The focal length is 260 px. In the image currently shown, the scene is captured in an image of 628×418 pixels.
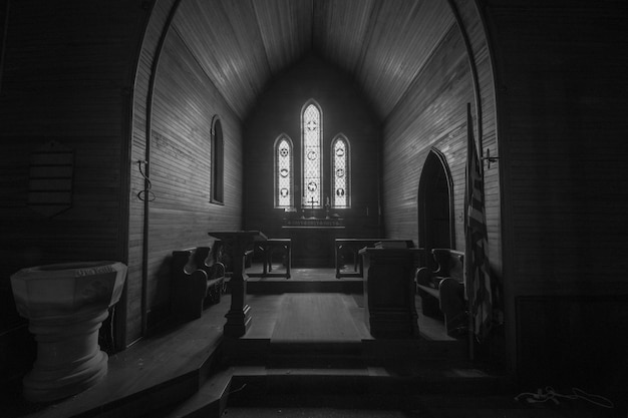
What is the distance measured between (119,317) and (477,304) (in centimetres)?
374

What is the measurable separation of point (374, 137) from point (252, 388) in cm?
707

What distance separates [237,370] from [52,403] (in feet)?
4.51

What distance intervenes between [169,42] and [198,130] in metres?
1.41

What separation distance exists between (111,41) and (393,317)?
453 cm

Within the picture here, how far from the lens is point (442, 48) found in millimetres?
3988

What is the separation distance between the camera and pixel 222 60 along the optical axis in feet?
17.1

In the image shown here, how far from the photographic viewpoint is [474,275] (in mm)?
2693

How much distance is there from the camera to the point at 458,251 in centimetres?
354

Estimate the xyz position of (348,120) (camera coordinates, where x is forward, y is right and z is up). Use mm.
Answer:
(7918, 1065, 2716)

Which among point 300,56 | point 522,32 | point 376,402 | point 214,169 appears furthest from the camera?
point 300,56

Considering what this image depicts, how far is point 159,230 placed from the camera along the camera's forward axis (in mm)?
3406

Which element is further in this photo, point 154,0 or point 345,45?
point 345,45

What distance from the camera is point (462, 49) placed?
3.48m

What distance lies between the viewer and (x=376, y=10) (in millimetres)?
4898

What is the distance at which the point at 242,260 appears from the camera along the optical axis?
9.96 ft

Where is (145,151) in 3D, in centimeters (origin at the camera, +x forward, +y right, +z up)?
(316, -206, 70)

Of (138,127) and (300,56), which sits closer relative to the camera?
(138,127)

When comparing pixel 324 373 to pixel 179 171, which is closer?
pixel 324 373

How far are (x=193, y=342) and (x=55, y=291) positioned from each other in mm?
1357

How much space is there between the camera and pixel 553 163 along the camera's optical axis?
2693mm

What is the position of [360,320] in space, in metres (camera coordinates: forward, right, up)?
(3.40, 0.62, -1.47)

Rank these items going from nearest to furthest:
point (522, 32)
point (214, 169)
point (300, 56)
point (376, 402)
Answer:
point (376, 402), point (522, 32), point (214, 169), point (300, 56)
